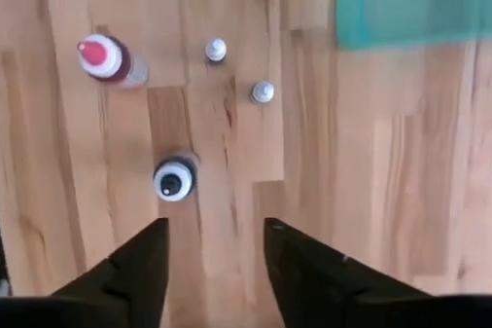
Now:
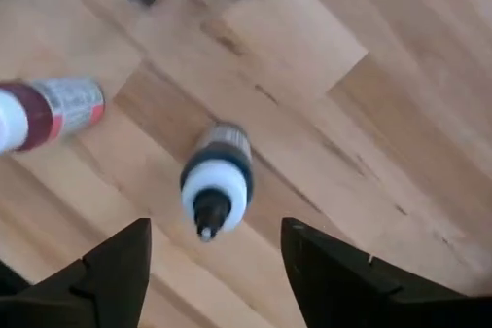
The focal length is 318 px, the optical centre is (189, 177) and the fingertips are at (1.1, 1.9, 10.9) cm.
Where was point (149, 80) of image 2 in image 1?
[176, 97]
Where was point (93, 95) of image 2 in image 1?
[143, 78]
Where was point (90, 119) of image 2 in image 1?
[131, 88]
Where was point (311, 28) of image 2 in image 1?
[270, 145]
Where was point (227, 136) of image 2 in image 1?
[193, 161]
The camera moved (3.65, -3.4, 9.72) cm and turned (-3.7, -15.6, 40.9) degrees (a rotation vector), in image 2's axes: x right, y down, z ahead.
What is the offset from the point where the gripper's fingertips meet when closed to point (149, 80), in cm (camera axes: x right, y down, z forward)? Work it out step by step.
In image 1: (176, 97)
Lens distortion: small
With the camera's turn undone = (176, 97) rotated by (3.7, 15.6, -40.9) degrees = (199, 75)
Parallax in x = 199 - 149 = 50 px
Pixels from centre = 199 - 189 = 10 px
Depth = (focal length * move right - pixels from centre * move ahead) / parallax = (318 * 3.65 - 10 * 9.72) / 50 = (1160.7 - 97.2) / 50 = 1063.5 / 50 = 21.3 cm
Right of the camera = (x - centre x) * depth / focal length = (149 - 189) * 21.3 / 318 = -2.7 cm
Down from the camera = (y - centre y) * depth / focal length = (80 - 177) * 21.3 / 318 = -6.5 cm
From the fingertips = (right, down, depth) - fingertips = (-2.7, -6.5, 21.3) - (1.1, 1.9, 10.9) = (-3.8, -8.4, 10.4) cm
Between the fingers? no
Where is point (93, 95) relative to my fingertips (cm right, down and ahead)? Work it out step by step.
In image 1: (143, 78)
Lens distortion: small
With the camera's turn undone = (143, 78) rotated by (3.7, 15.6, -40.9) degrees = (163, 85)
Parallax in x = 163 - 93 = 70 px
Pixels from centre = 163 - 189 = -26 px
Depth = (focal length * move right - pixels from centre * move ahead) / parallax = (318 * 3.65 - (-26) * 9.72) / 70 = (1160.7 - (-252.72)) / 70 = 1413.42 / 70 = 20.2 cm
Right of the camera = (x - centre x) * depth / focal length = (93 - 189) * 20.2 / 318 = -6.1 cm
Down from the camera = (y - centre y) * depth / focal length = (95 - 177) * 20.2 / 318 = -5.2 cm
From the fingertips = (right, down, depth) - fingertips = (-6.1, -5.2, 20.2) - (1.1, 1.9, 10.9) = (-7.2, -7.1, 9.3) cm
Between the fingers? no
